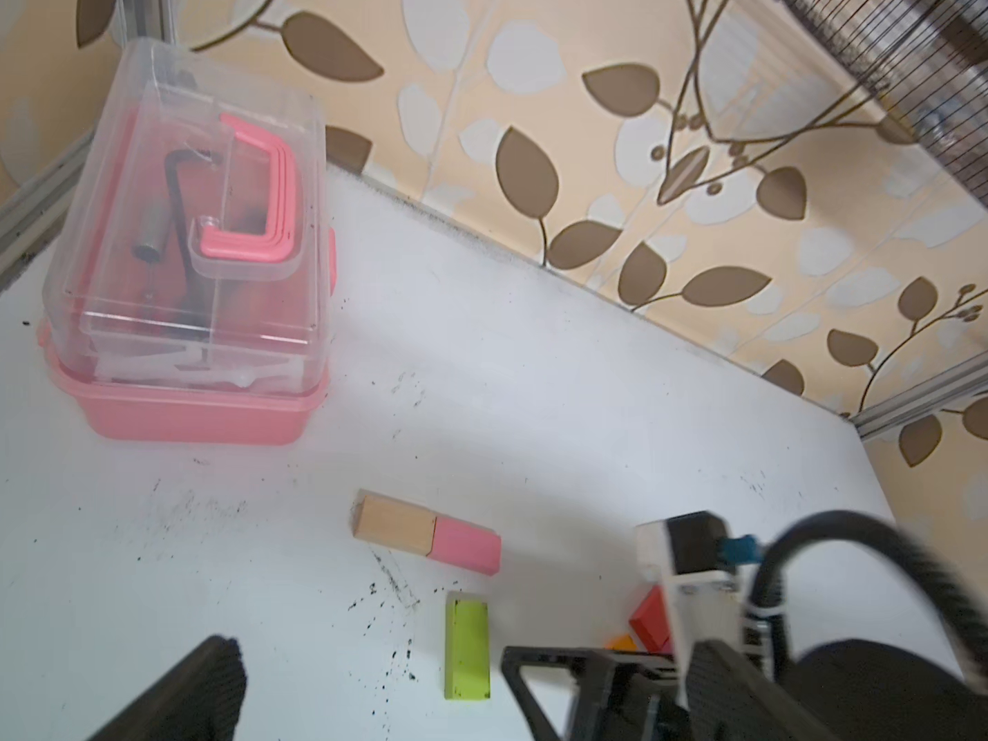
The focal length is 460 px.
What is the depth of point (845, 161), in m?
0.53
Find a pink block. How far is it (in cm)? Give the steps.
Position in the image: (467, 546)
Edges: (433, 536), (500, 555)
Apparent size = √((500 − 433)² + (555 − 536)²) = 70 px
True size ≈ 5.8 cm
Distance from the camera = focal length × true size / apparent size = 460 × 5.8 / 70 = 38.1 cm
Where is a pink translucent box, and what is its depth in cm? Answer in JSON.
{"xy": [186, 295], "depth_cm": 27.0}
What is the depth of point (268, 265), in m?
0.29
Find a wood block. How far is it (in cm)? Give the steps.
Position in the image: (394, 523)
Edges: (358, 514), (433, 534)
Apparent size = √((433 − 358)² + (534 − 514)²) = 78 px
True size ≈ 6.0 cm
Distance from the camera = focal length × true size / apparent size = 460 × 6.0 / 78 = 35.4 cm
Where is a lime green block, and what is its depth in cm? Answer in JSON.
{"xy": [467, 612], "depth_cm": 34.7}
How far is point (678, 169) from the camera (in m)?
0.56
